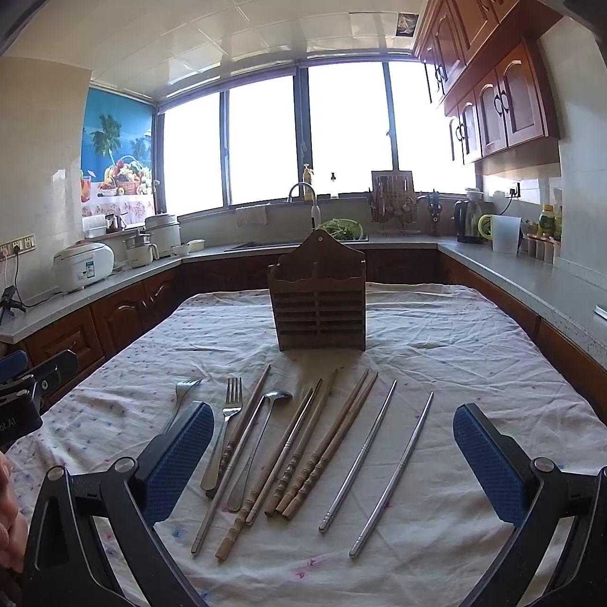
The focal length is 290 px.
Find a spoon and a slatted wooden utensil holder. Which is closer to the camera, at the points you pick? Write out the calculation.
Spoon: pixel (238, 490), depth ≈ 21.0 cm
Slatted wooden utensil holder: pixel (316, 283), depth ≈ 41.9 cm
Comparison: 21.0 < 41.9
Closer: spoon
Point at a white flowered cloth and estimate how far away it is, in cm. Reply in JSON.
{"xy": [446, 340], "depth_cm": 45.5}
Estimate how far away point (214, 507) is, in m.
0.189
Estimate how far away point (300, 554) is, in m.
0.153
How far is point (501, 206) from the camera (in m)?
1.530
